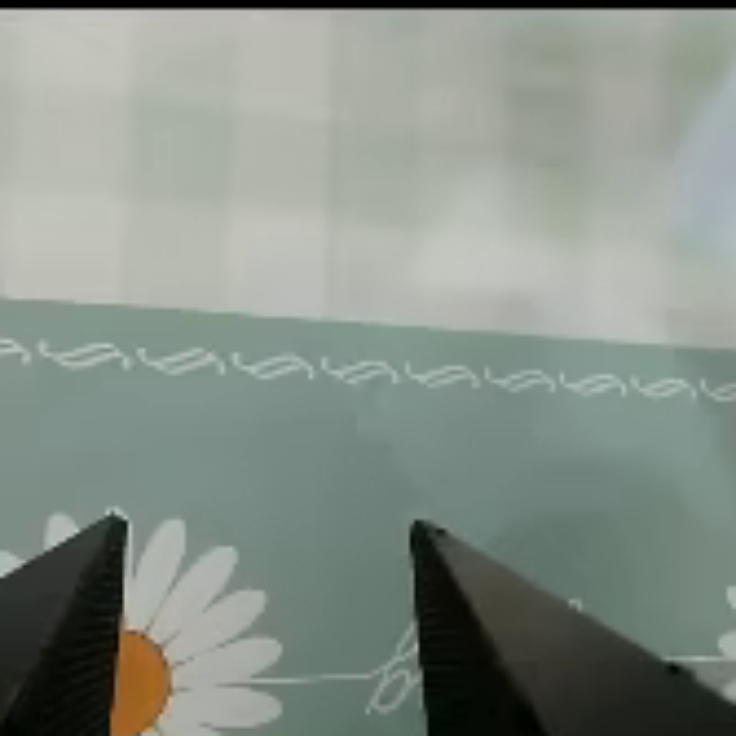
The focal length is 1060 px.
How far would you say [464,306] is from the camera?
0.423 metres

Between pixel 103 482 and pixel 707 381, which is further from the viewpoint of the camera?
pixel 707 381

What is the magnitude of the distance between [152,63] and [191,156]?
0.118 ft

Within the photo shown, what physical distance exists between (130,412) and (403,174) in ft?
0.469

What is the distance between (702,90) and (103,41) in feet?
0.860

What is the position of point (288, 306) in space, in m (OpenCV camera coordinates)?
(-0.029, -0.023, 0.393)

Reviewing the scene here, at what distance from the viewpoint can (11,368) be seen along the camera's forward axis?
349mm

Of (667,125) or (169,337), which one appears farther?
(667,125)

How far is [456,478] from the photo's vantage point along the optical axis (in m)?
0.413

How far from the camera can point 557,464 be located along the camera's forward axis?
432mm

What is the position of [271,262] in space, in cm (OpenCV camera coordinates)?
(-3.6, -3.9, 39.2)

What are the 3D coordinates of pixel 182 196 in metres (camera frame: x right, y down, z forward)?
(-0.067, -0.062, 0.380)

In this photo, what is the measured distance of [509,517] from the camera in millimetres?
420

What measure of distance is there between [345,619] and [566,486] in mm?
109

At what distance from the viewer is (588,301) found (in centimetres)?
44.6

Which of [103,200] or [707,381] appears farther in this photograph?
[707,381]

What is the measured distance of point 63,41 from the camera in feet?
1.206

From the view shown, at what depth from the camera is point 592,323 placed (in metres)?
0.446

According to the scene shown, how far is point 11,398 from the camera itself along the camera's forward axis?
1.140 ft

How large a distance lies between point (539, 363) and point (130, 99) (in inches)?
7.48

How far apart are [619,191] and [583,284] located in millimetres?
44
